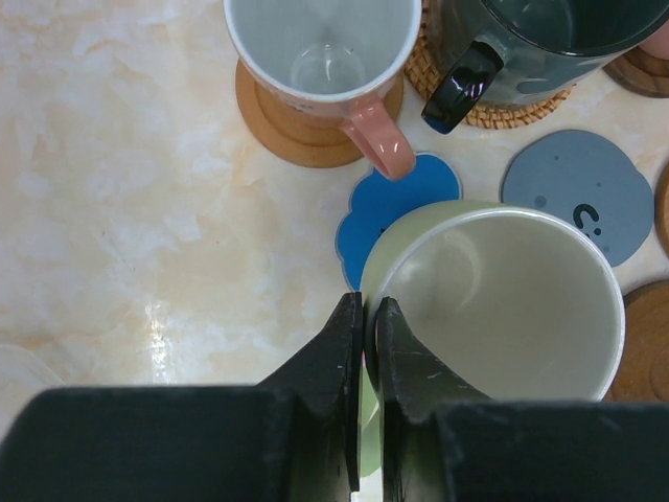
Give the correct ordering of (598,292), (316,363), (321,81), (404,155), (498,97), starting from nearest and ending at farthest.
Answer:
(316,363) < (598,292) < (404,155) < (498,97) < (321,81)

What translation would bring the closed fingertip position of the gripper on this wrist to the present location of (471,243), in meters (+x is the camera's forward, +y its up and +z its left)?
(0.036, 0.023, -0.046)

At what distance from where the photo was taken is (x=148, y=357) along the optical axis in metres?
0.254

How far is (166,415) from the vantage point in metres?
0.033

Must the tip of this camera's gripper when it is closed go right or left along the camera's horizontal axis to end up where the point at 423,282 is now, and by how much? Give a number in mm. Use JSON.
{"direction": "right", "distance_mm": 28}

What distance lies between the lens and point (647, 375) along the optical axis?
0.243 m

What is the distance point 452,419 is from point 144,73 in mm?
269

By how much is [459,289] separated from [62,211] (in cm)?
21.3

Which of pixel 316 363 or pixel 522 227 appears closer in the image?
pixel 316 363

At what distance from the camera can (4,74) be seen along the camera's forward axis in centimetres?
25.2

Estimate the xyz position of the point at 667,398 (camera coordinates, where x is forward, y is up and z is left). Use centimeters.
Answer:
(24.6, -8.6, -19.4)

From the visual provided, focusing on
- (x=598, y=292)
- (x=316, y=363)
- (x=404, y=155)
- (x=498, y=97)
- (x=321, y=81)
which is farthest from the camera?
(x=321, y=81)

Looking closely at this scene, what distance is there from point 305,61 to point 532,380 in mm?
191

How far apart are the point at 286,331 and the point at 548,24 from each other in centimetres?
21.9

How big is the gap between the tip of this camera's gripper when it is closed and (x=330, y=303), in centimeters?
10.5

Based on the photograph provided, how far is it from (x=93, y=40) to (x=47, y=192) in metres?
0.086

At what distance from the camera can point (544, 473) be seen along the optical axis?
0.028 metres

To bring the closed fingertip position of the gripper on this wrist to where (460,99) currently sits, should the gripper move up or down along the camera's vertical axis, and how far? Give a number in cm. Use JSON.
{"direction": "up", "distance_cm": 7.8}

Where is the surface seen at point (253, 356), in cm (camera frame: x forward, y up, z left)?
(25.4, -5.8, 4.4)

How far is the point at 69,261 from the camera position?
0.833 feet

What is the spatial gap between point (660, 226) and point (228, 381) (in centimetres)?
26.1

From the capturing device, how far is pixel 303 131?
24.4 cm

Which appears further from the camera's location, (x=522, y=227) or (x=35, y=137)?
(x=35, y=137)

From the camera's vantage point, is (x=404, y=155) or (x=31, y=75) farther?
(x=31, y=75)

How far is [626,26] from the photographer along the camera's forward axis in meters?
0.173

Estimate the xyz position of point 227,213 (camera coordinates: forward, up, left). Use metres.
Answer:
(0.252, 0.020, 0.058)

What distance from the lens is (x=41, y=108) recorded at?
0.253 metres
